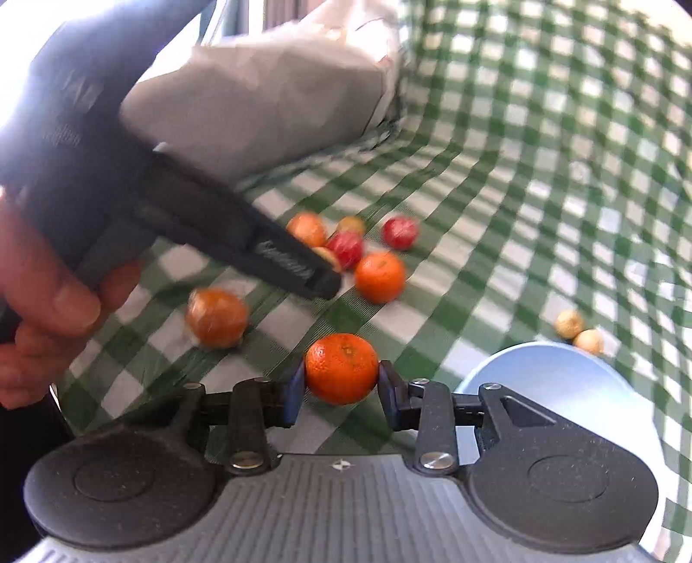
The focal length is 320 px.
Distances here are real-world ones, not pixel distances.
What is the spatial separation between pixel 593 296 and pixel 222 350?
1.211ft

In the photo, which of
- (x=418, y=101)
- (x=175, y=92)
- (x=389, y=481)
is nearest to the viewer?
(x=389, y=481)

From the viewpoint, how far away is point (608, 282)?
0.299 meters

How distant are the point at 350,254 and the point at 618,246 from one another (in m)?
0.395

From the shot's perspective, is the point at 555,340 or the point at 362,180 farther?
the point at 362,180

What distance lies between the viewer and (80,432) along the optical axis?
5.59 inches

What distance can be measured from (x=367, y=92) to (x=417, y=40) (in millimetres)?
194

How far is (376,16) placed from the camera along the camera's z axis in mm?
468

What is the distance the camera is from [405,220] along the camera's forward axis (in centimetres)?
29.3

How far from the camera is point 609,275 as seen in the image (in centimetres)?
30.9

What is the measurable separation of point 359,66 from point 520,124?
26.6 cm

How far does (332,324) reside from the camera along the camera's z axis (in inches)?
8.98

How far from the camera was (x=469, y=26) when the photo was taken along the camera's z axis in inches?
15.44

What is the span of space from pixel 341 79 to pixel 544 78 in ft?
1.113

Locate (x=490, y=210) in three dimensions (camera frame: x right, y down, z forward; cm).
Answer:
(18.7, -10.0, 36.9)

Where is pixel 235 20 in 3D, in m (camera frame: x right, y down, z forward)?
(-0.271, -0.686, 0.576)

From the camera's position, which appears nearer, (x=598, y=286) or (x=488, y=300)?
(x=488, y=300)

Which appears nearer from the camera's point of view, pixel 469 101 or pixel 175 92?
pixel 175 92

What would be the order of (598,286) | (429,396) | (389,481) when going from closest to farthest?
1. (389,481)
2. (429,396)
3. (598,286)

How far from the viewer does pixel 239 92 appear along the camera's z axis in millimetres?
262

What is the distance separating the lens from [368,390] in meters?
0.131

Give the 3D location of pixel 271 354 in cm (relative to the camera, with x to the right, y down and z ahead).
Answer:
(-4.6, 4.2, 20.5)

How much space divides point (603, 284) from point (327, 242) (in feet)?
1.083
